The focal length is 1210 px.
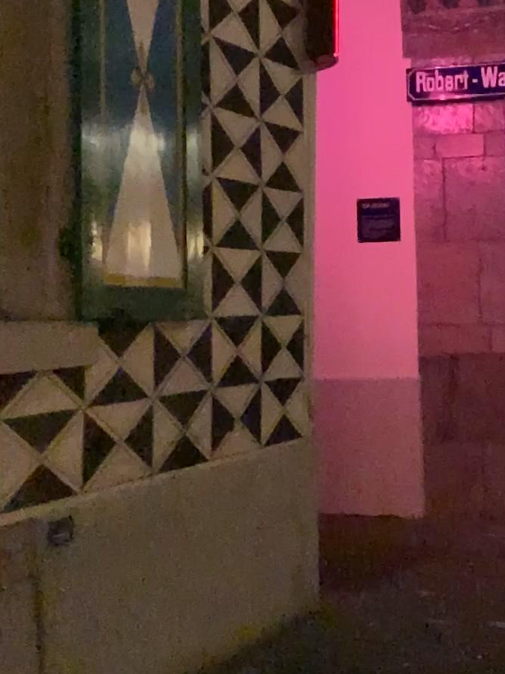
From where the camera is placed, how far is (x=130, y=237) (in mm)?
3949

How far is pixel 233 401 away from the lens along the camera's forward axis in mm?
4679

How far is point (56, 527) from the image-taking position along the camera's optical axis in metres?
3.72

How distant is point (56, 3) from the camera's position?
368cm

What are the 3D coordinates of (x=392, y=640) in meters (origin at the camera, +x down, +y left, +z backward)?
(1.16, -0.54, -4.67)

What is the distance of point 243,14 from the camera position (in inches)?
183

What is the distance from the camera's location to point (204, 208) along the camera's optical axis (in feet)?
14.4

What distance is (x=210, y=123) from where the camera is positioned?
14.5ft

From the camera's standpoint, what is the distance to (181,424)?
4.34 metres

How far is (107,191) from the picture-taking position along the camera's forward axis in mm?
3863
